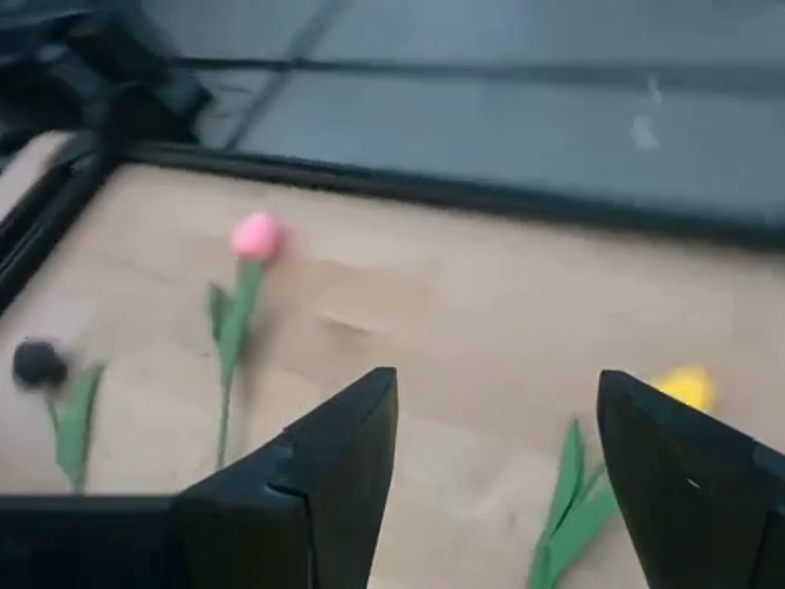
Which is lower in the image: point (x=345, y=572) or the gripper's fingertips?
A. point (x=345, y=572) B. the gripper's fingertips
A. point (x=345, y=572)
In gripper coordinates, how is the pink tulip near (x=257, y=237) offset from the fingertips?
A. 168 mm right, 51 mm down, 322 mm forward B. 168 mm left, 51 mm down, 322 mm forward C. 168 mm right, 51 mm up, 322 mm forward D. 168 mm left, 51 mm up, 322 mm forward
B. 168 mm left, 51 mm down, 322 mm forward
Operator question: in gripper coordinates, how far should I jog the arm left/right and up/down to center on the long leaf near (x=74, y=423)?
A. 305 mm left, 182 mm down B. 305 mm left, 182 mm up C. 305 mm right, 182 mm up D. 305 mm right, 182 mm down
A. 305 mm left, 182 mm down
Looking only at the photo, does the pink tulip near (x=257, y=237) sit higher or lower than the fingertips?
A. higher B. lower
A. higher
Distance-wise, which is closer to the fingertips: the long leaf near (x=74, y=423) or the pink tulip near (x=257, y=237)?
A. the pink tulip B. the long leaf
A. the pink tulip
